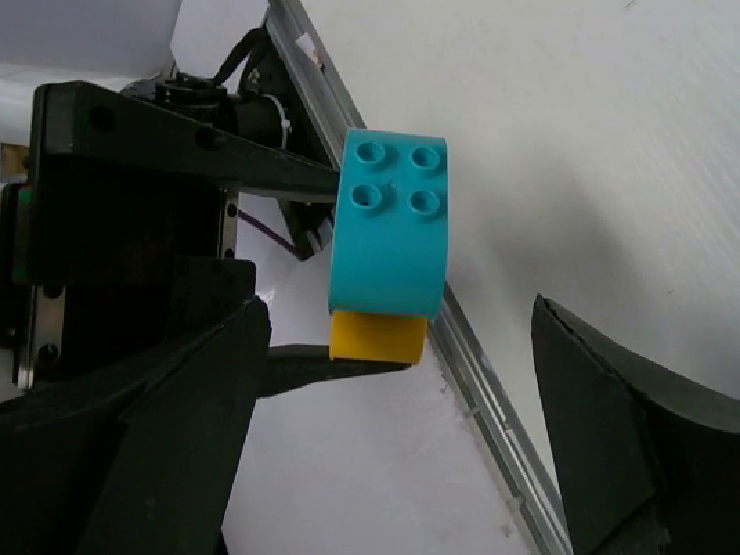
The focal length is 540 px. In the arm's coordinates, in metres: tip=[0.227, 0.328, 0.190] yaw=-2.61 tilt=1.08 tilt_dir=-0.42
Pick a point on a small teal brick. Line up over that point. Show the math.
Small teal brick: pixel (390, 224)
Going straight down, the gripper lands at: (412, 305)
Error right in the picture ~ -0.004 m
Error up in the picture ~ 0.022 m
Picture right, in the arm's axes = (cos(yaw), sin(yaw)) = (cos(-2.61), sin(-2.61)) = (-0.862, -0.507)
Picture up, in the arm's axes = (-sin(yaw), cos(yaw)) = (0.507, -0.862)
Move = error right * picture right + error up * picture up = -0.004 * (-0.862, -0.507) + 0.022 * (0.507, -0.862) = (0.015, -0.017) m
Goal = tip + move = (0.227, 0.328) + (0.015, -0.017) = (0.242, 0.311) m
Length of the move = sqrt(0.015**2 + (-0.017)**2) = 0.023 m
Lined up before the move (within 0.02 m)? 0.023 >= 0.02, so no
